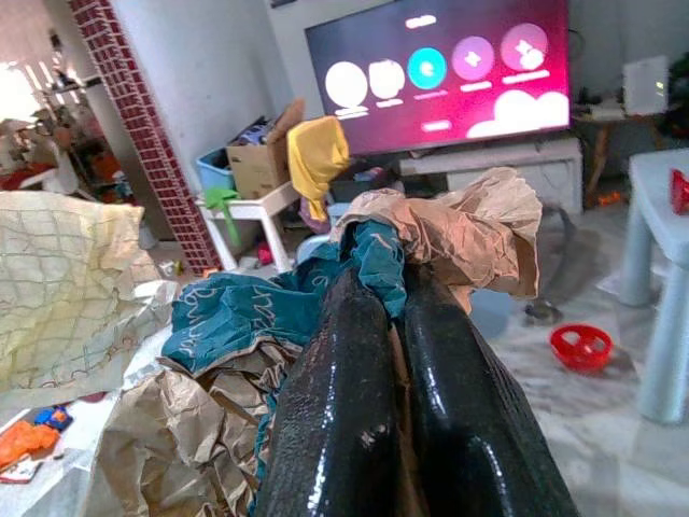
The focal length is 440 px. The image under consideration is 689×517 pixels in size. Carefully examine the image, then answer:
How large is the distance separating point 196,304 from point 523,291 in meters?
0.089

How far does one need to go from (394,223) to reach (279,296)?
0.106ft

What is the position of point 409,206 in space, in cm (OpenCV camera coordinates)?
(1.7, -1.0, 10.5)

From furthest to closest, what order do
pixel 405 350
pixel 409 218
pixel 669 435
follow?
pixel 669 435, pixel 409 218, pixel 405 350

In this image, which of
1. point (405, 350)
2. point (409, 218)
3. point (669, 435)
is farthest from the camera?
point (669, 435)

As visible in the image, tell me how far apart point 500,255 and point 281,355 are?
0.192 ft

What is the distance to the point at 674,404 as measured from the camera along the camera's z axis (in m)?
0.963

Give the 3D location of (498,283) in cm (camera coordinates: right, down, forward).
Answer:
(4.1, 0.9, 11.3)

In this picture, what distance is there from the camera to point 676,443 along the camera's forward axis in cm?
95.2

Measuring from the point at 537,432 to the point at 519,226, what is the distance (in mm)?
63

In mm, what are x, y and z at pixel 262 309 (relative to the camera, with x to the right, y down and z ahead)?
(-19, 14, 106)

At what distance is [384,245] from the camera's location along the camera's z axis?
8.7cm

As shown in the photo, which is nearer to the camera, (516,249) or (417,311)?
(417,311)

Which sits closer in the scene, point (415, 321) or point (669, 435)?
point (415, 321)

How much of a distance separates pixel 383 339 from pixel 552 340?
133.1 centimetres

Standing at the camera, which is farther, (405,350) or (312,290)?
(312,290)

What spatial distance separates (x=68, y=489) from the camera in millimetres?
1297

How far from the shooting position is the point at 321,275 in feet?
0.348

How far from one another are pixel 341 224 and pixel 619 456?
3.768ft

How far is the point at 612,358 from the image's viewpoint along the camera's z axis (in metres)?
1.189

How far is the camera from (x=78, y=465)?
54.04 inches

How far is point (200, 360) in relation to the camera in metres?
0.099

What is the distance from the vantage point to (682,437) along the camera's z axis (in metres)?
0.960
